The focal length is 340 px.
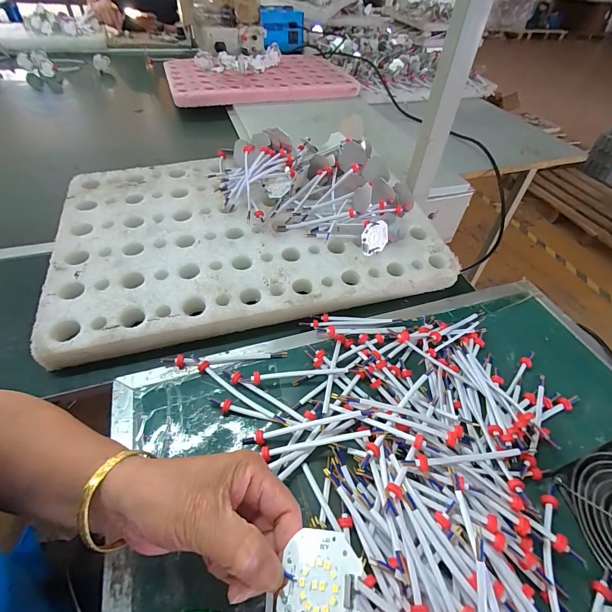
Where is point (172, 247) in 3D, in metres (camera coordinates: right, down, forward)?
(-0.188, -0.083, 0.480)

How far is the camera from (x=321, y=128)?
886 millimetres

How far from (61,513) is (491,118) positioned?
1.432 meters

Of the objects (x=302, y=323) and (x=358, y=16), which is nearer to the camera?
(x=302, y=323)

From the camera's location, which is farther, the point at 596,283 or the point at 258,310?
the point at 596,283

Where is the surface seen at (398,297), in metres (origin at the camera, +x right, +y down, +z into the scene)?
(0.135, -0.013, 0.489)

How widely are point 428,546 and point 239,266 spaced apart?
1.194 feet

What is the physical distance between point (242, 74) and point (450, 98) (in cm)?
74.9

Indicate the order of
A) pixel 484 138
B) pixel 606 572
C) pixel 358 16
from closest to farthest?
pixel 606 572, pixel 484 138, pixel 358 16

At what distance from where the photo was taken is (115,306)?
41.0cm

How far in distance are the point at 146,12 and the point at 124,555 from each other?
6.466ft

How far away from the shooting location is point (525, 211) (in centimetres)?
209.6

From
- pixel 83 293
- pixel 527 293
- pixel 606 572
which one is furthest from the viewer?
pixel 527 293

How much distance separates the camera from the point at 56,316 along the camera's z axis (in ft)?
1.306

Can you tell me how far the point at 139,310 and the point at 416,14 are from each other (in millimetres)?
2280

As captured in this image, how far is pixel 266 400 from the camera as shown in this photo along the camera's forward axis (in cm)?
37.1

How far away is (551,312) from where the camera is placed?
1.598 feet

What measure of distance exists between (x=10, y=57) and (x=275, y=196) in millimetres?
1362

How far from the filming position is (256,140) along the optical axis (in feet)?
1.751

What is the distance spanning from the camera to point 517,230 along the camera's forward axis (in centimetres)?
192.5

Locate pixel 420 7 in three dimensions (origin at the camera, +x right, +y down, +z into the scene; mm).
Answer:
(630, -1640, 1771)

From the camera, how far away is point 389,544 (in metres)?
0.285

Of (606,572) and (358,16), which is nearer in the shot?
(606,572)
